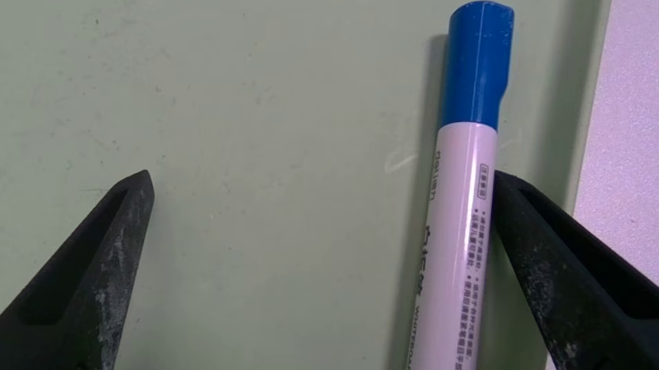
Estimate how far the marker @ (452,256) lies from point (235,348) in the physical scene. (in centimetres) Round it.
6 cm

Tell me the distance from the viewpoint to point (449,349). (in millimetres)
105 mm

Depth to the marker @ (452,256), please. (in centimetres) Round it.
11 cm

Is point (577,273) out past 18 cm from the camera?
no

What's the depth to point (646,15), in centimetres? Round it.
14 cm

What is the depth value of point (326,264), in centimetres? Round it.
12 cm

